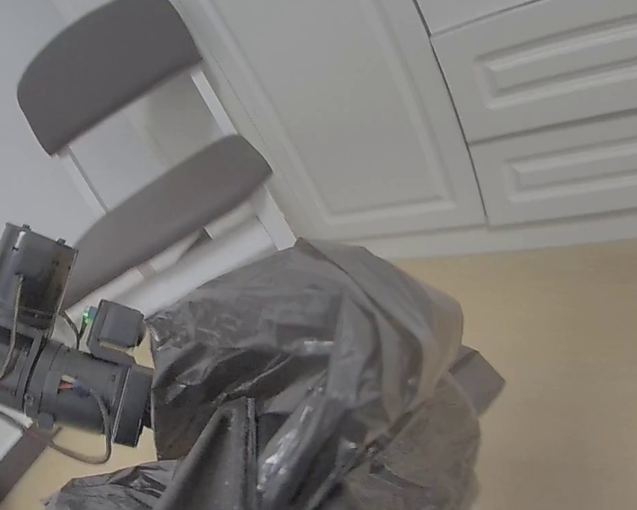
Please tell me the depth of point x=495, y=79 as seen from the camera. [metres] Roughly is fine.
Approximately 0.48 m
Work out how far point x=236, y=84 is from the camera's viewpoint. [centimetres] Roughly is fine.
Approximately 66 cm
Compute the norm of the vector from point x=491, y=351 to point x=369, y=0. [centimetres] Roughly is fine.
Approximately 59 cm
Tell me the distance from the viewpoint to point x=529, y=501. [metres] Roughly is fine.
Approximately 0.37 m
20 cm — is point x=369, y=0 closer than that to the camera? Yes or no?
No
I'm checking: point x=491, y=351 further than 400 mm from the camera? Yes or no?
Yes
